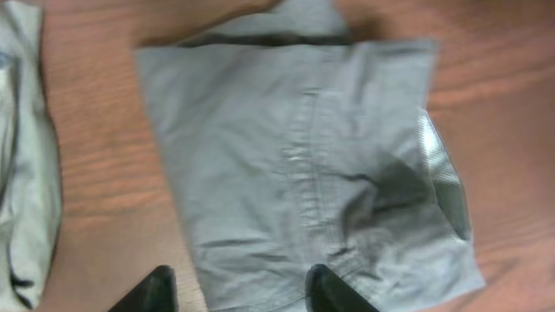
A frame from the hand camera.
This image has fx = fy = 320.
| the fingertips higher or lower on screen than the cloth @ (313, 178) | lower |
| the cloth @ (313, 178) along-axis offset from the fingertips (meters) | 0.226 |
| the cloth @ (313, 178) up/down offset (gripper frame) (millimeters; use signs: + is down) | 86 |
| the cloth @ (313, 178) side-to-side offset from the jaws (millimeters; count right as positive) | 75 |
